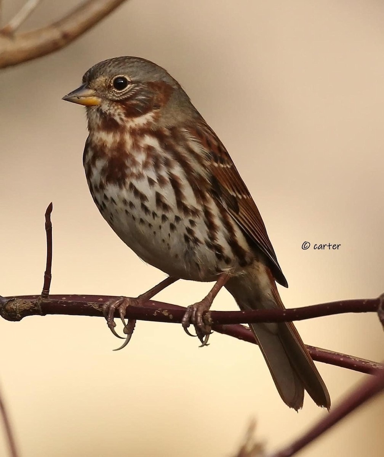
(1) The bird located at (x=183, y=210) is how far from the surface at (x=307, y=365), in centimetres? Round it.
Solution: 8 cm.
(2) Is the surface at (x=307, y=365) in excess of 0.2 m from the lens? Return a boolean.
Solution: True
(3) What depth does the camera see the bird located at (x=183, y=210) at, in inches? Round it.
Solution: 16 in.
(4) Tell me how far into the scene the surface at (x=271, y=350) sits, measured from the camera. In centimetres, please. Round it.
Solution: 44 cm.
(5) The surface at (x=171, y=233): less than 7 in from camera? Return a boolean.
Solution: False
